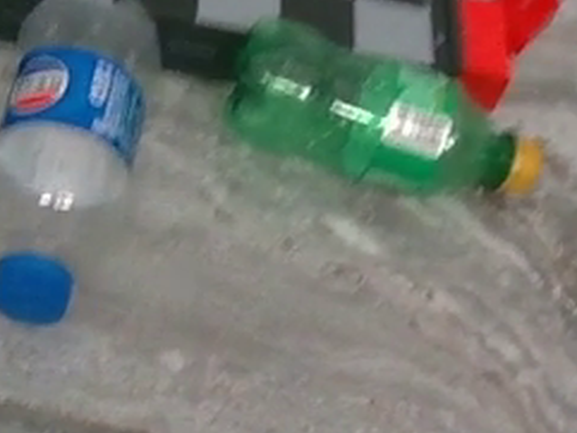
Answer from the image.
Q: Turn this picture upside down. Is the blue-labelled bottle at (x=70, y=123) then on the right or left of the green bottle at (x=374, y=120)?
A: right
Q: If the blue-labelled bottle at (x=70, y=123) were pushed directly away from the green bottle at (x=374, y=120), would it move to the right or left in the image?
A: left
